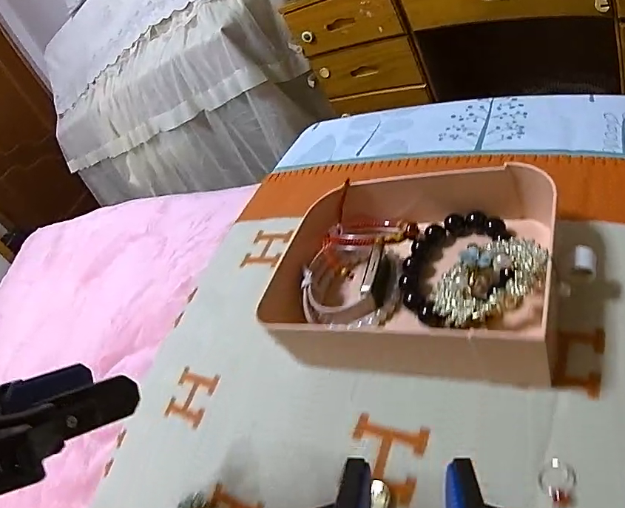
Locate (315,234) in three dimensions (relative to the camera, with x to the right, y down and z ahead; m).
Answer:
(0.002, -0.014, 0.332)

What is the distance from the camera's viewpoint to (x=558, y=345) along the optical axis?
0.214 m

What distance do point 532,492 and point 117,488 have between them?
1.020 feet

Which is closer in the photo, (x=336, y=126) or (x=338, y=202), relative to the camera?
(x=338, y=202)

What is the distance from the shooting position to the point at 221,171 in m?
1.661

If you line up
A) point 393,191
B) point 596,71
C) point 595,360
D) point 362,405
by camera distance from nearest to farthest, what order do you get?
point 595,360 < point 362,405 < point 393,191 < point 596,71

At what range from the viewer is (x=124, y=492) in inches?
11.95

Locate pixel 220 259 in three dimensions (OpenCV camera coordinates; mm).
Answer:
(-92, 3, 445)

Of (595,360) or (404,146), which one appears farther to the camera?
(404,146)

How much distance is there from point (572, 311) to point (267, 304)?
0.614 ft

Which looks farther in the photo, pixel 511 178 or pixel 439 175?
pixel 439 175

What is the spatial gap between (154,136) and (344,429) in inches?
65.39

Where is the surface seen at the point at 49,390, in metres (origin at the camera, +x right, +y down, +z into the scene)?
(-0.155, 0.067, 0.222)

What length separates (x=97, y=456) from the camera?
55.0 cm

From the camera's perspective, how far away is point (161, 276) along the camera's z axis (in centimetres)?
77.0

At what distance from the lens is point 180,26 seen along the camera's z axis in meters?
1.308

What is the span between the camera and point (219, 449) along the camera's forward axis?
0.283m

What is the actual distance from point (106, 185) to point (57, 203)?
1.110m

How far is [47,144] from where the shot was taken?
283.6 centimetres

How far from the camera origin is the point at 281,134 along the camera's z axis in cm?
138.8

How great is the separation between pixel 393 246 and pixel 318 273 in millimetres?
56

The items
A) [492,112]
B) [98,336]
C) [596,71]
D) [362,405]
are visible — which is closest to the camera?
[362,405]

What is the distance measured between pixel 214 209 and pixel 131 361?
311 millimetres
